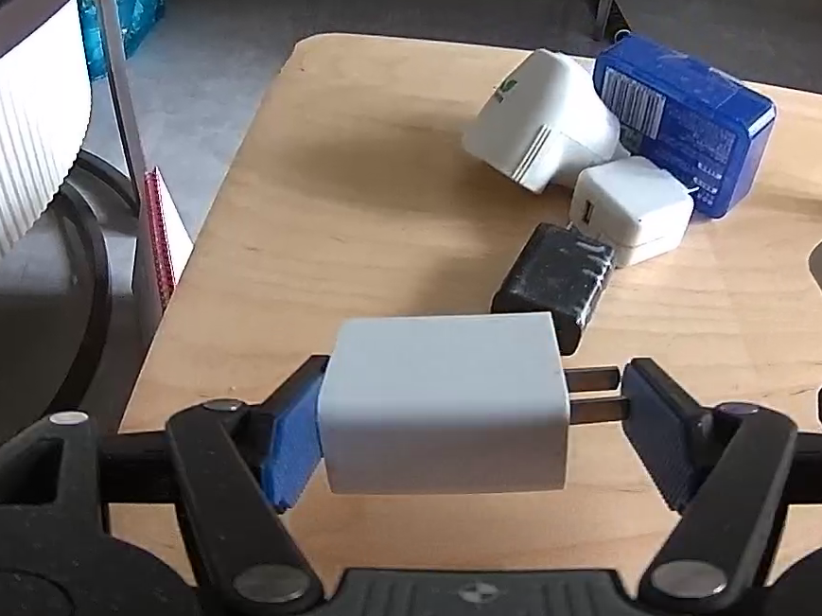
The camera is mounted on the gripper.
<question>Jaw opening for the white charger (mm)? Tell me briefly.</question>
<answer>47 mm or so.</answer>
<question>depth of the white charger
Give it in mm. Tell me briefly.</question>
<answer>Its depth is about 128 mm.</answer>
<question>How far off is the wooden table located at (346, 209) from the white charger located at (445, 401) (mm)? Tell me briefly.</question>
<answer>About 185 mm, straight-line.</answer>
